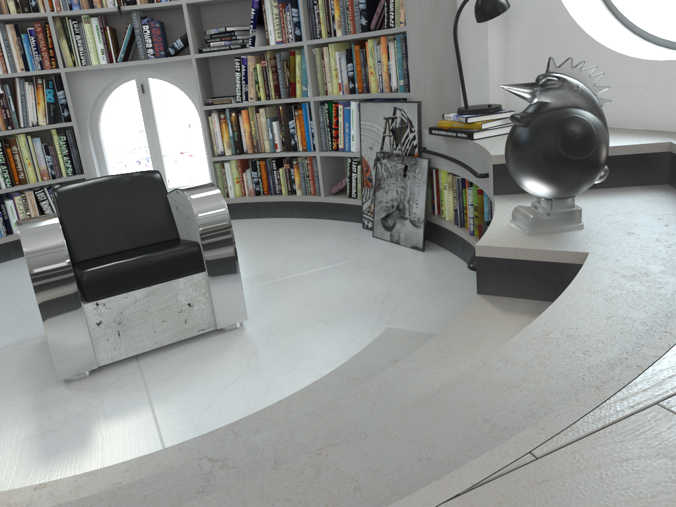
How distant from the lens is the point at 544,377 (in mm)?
1130

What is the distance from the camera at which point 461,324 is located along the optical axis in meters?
1.76

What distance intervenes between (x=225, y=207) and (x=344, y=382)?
3.54 ft

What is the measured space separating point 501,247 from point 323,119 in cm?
254

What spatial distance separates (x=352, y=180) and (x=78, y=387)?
7.81 ft

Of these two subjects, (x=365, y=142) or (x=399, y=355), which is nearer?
(x=399, y=355)

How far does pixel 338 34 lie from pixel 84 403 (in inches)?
109

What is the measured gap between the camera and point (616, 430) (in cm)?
70

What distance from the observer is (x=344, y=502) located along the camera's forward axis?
871 mm

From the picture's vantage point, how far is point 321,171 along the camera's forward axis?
4284 millimetres

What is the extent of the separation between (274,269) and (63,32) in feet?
7.98

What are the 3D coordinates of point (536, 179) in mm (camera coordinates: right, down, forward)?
(633, -179, 1868)

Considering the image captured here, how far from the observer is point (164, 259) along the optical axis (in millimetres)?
2485

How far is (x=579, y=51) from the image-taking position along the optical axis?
289 cm

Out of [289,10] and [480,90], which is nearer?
[480,90]

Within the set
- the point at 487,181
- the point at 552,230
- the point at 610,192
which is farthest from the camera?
the point at 487,181

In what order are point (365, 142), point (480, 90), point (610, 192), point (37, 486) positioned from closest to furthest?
1. point (37, 486)
2. point (610, 192)
3. point (480, 90)
4. point (365, 142)

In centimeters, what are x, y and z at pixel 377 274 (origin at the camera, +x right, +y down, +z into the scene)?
(21, 21, 319)

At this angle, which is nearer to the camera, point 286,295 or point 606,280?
point 606,280

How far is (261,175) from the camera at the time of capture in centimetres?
457

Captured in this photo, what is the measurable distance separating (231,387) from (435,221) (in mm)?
1765

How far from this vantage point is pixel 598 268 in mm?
1620

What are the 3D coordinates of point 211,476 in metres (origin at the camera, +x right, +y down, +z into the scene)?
(-0.26, 0.50, 1.22)
